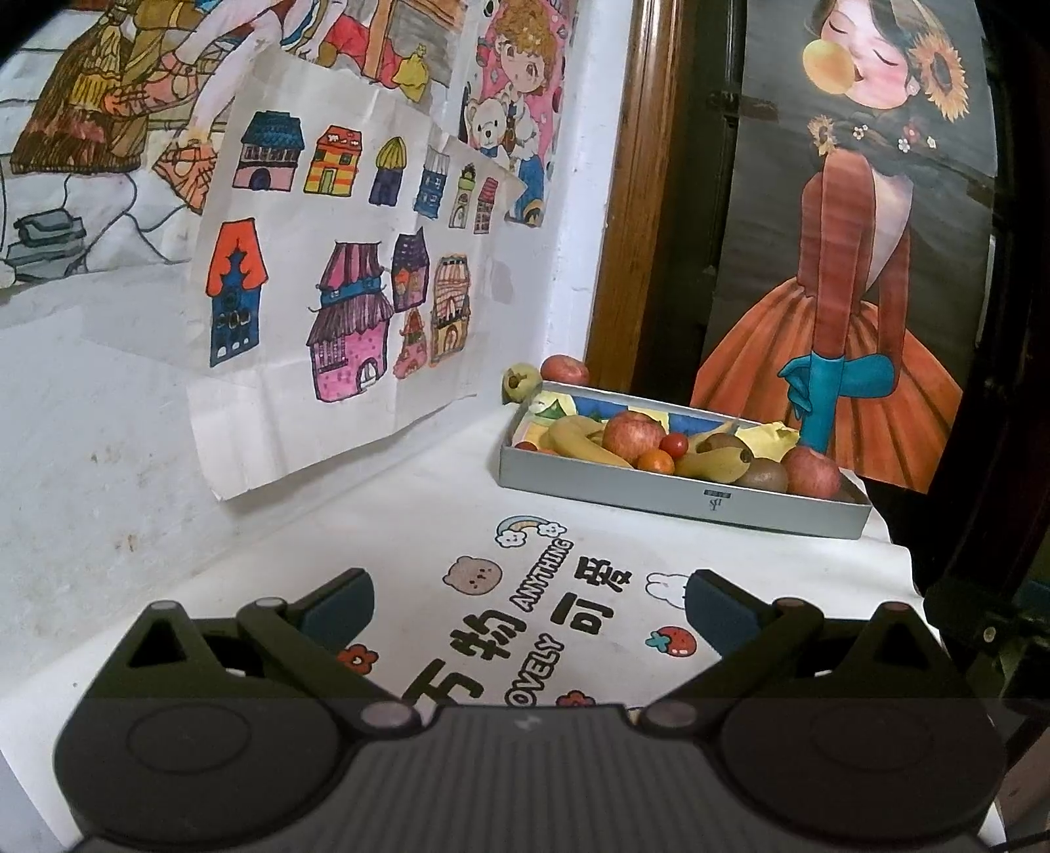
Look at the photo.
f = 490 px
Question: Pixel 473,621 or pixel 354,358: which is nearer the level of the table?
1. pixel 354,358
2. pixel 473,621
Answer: 2.

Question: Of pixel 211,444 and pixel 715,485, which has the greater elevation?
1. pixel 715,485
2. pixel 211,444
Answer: 2.

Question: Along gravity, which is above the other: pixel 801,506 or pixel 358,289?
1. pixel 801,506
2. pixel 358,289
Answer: 2.

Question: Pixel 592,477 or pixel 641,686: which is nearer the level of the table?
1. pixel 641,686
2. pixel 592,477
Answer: 1.

